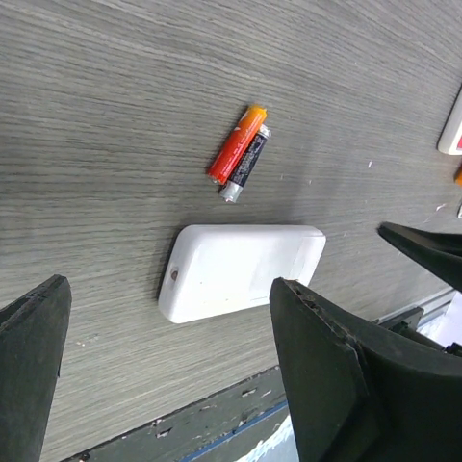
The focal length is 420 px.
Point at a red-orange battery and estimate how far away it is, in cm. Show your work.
Location: (251, 120)
Opposite edges: (213, 182), (260, 105)
Span in the image = sqrt((260 - 213)**2 + (182 - 105)**2) = 90 px
Real span ~ 4.5 cm
Distance = focal length * real span / span in the image = 420 * 4.5 / 90 = 21.0 cm
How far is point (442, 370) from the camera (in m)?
0.062
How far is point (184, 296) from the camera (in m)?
0.218
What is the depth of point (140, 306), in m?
0.224
